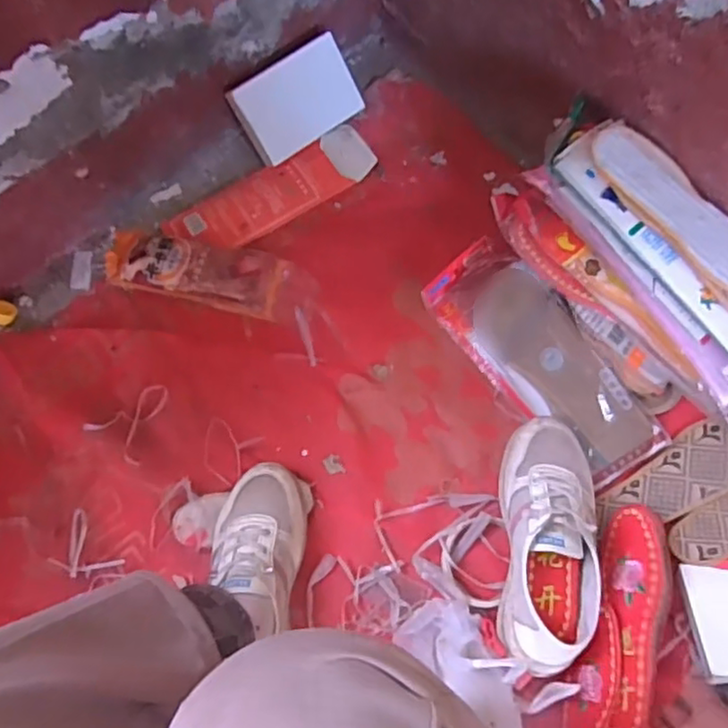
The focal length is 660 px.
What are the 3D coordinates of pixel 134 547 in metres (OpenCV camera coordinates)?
(-0.250, 0.200, 0.723)

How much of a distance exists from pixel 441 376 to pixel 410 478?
0.126m

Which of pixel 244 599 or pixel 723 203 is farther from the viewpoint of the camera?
pixel 723 203

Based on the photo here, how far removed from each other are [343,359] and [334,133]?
346 mm

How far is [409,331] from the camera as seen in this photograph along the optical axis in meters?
0.797

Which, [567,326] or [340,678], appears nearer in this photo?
[340,678]

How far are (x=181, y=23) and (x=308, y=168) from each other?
9.39 inches

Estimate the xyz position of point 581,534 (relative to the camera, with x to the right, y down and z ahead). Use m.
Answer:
(0.208, 0.162, 0.632)

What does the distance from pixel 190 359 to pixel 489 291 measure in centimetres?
36.8

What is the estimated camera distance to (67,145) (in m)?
0.740

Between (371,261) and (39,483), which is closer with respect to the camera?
(39,483)

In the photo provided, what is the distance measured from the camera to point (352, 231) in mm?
860

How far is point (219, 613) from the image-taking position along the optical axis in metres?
0.580

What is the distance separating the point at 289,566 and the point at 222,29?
0.617 metres

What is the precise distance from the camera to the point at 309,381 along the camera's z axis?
778 mm

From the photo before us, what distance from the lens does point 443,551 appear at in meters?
0.700

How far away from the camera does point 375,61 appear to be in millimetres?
973

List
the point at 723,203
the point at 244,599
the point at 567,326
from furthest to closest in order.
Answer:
1. the point at 567,326
2. the point at 723,203
3. the point at 244,599

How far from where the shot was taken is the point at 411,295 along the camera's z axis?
0.818 meters

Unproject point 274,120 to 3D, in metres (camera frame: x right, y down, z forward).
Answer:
(-0.119, -0.322, 0.875)

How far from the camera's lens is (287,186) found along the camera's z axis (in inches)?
35.09

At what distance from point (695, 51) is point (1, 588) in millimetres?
878

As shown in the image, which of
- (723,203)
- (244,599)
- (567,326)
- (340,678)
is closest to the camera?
(340,678)
